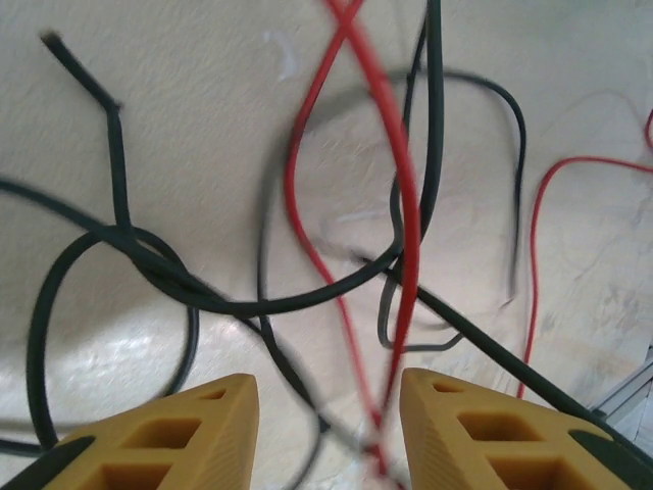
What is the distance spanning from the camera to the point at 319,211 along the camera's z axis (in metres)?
0.14

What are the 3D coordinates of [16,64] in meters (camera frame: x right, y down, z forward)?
(-0.066, -0.039, 0.086)

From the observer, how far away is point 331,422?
0.17 meters

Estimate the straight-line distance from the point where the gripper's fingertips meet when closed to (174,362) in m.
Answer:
0.06

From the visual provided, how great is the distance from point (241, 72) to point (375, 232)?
0.08 meters

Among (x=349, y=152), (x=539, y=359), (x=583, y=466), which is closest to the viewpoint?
(x=583, y=466)

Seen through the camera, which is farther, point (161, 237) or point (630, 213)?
point (630, 213)

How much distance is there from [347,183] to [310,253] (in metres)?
0.03

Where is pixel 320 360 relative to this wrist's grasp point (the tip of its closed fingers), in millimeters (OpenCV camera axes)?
(-1, 14, 67)

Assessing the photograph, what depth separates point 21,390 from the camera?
0.10 meters

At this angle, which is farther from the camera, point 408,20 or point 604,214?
point 604,214

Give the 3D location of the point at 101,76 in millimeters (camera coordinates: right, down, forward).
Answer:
(-53, -40, 95)

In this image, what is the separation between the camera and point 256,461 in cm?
15.3

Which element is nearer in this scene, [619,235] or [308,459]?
[308,459]

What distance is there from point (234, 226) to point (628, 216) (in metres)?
0.37

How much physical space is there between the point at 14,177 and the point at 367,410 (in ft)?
0.54

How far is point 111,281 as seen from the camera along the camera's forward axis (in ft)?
0.35

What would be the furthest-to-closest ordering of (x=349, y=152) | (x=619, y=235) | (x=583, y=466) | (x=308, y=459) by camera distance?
1. (x=619, y=235)
2. (x=308, y=459)
3. (x=349, y=152)
4. (x=583, y=466)

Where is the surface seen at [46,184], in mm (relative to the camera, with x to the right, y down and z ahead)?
(-66, -14, 94)

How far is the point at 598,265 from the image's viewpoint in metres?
0.33

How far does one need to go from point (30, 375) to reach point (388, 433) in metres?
0.16

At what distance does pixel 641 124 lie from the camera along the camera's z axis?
311 mm

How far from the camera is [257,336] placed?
140 mm

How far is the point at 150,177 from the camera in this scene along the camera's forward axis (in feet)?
0.35

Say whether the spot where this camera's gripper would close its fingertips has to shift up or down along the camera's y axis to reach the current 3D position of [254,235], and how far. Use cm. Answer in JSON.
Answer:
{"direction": "up", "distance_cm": 3.7}

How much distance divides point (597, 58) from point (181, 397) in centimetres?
29.5

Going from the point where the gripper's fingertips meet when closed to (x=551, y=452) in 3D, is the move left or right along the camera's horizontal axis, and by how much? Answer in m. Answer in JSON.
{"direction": "right", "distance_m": 0.033}
